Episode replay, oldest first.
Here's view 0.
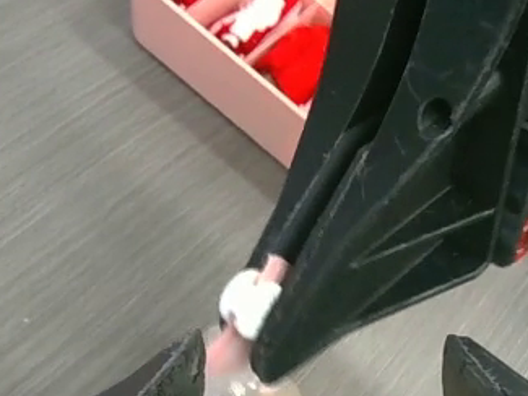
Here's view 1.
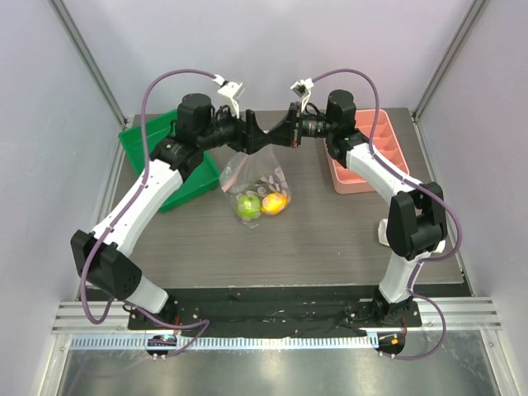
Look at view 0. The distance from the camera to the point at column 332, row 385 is 47 cm.
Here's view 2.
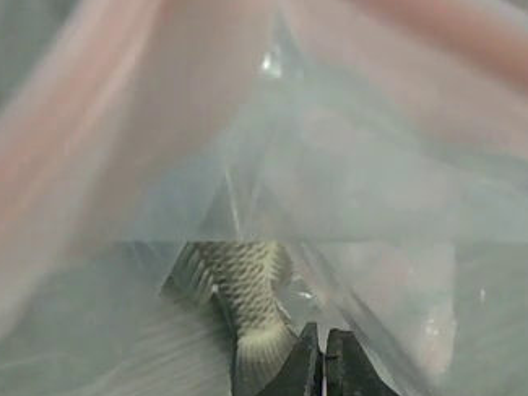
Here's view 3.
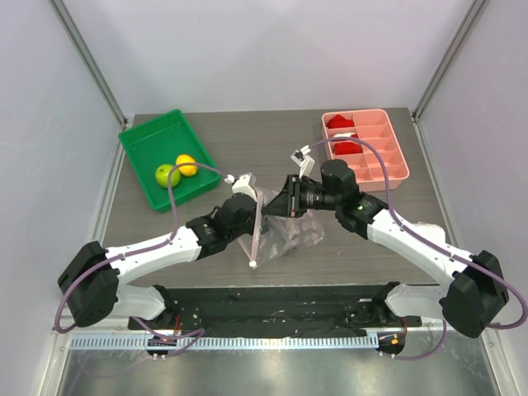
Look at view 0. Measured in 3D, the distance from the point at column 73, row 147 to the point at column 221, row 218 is 13 cm.
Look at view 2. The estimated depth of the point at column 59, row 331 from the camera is 25 cm.
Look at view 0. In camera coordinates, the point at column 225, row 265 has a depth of 50 cm.
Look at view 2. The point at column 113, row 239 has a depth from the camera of 27 cm.
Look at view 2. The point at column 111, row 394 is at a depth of 25 cm.
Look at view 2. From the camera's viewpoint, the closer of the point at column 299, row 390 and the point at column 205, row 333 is the point at column 299, row 390.
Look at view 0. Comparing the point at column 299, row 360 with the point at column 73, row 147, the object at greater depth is the point at column 73, row 147.
